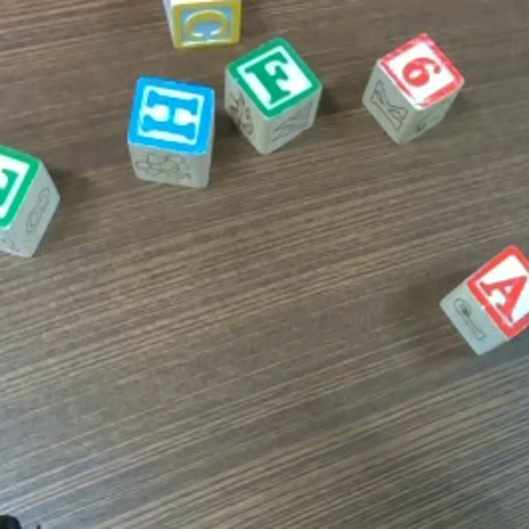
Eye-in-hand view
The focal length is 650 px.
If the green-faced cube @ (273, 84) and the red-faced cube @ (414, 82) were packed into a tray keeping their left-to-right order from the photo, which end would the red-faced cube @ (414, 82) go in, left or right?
Right
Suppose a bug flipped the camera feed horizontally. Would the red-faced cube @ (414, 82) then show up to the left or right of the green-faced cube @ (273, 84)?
Left
